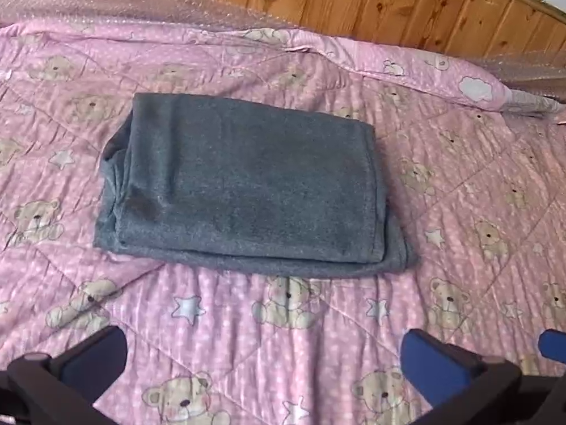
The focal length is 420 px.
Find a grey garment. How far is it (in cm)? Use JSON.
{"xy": [218, 183], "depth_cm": 38.3}
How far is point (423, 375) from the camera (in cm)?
11.5
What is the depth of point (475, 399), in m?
0.073
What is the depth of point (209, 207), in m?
0.367
